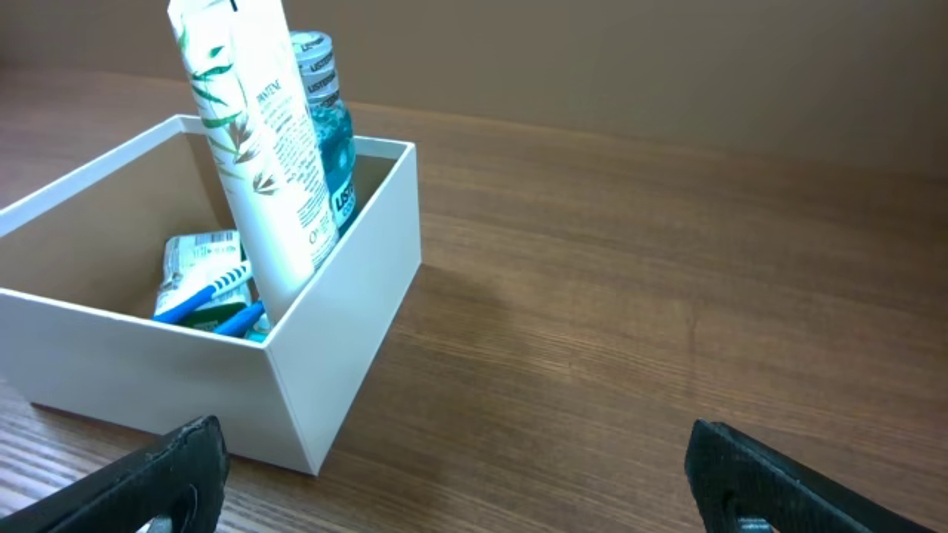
the toothbrush located at 234,276 sideways correction = 15.8 cm to the left
fingertips to the toothbrush located at 234,276 along approach axis = 21.4 cm
fingertips to the box located at 107,364 along approach axis = 10.8 cm
L/R offset to the box located at 107,364 = 16.8 cm to the left
